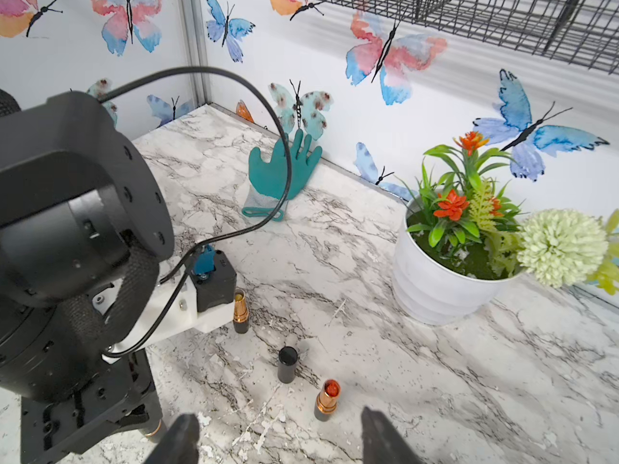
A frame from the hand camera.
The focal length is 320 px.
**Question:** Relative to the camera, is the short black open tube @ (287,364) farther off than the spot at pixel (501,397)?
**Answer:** No

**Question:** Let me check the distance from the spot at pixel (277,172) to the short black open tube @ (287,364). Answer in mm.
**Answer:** About 337 mm

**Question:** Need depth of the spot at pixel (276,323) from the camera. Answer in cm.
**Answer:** About 39.2 cm

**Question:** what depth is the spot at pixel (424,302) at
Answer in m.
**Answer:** About 0.380 m

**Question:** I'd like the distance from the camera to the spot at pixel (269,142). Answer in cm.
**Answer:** About 65.3 cm

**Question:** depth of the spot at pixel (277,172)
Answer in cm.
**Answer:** About 56.9 cm

